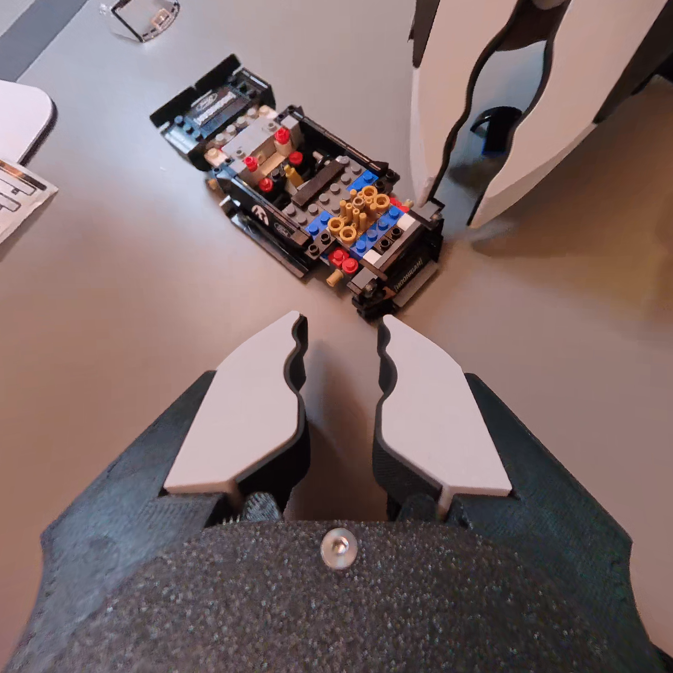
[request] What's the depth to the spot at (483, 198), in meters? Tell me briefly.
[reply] 0.137 m or so.
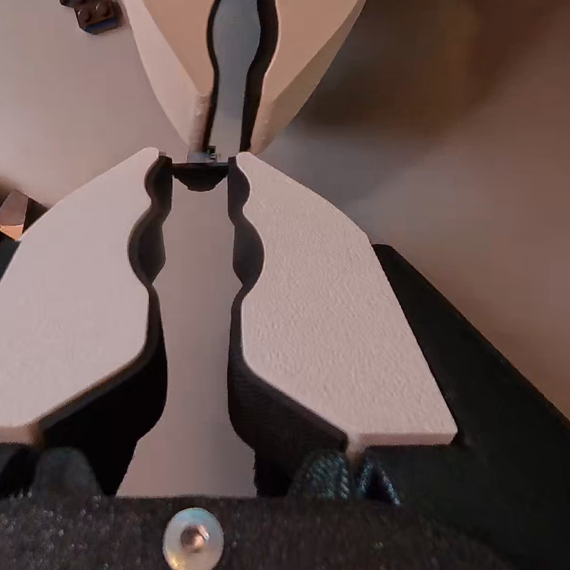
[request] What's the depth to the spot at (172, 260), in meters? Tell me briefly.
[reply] 0.180 m or so.
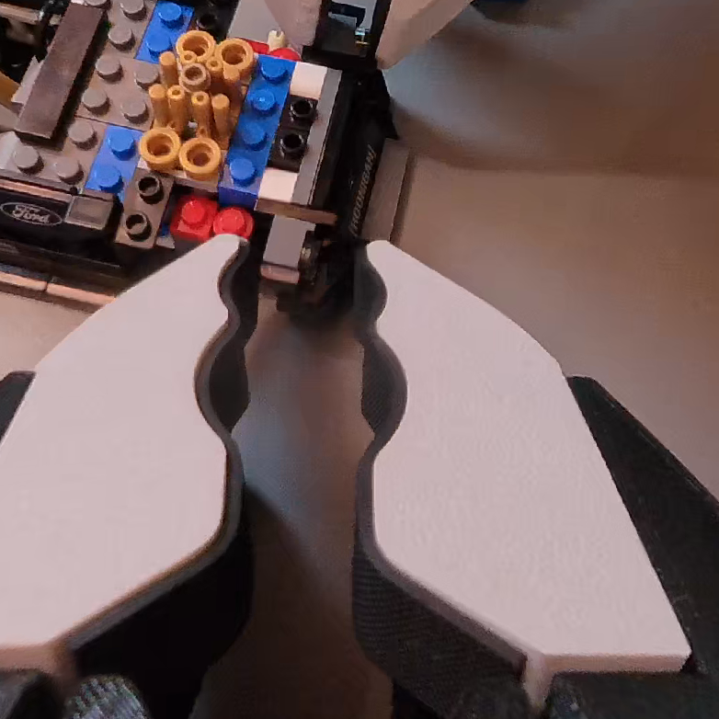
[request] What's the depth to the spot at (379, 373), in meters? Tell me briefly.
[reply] 0.104 m or so.
